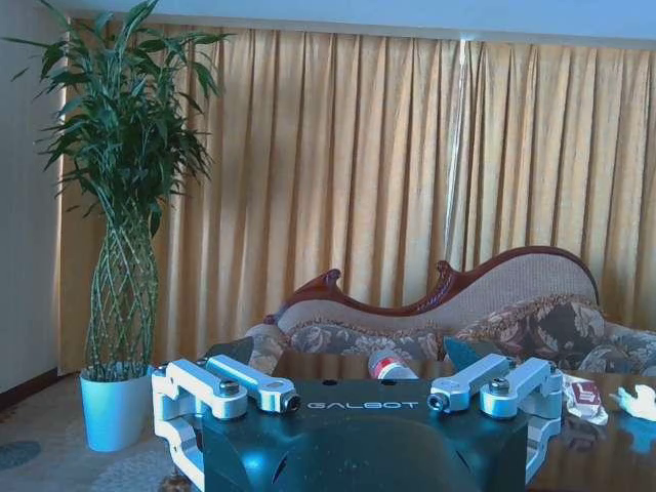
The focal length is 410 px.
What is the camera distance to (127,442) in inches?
75.83

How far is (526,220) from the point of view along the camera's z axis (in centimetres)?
261.4

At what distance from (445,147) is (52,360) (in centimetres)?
290.2

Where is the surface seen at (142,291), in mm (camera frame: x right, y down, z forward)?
(-920, 199, 1984)

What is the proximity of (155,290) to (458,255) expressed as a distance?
1812 mm

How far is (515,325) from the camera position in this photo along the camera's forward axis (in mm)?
1807

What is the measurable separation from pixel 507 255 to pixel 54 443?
7.977ft

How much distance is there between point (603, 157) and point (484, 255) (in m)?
0.995

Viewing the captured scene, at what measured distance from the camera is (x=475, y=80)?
2569 millimetres

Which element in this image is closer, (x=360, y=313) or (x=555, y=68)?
(x=360, y=313)

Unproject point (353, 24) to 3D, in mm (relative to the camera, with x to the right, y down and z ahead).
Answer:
(142, -1370, 2417)

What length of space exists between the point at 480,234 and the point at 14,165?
9.150ft

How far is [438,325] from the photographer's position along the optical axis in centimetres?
201.7

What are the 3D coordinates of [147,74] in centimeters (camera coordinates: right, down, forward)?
(-92.2, -89.6, 202.6)

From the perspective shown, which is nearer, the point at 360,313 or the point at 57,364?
the point at 360,313

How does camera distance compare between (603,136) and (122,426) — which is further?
(603,136)

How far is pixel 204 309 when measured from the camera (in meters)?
2.623

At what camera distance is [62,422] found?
2.131 m

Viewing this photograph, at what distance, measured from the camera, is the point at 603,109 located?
8.455ft

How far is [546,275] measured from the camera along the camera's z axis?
2.010m

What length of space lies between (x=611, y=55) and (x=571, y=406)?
2.813 meters
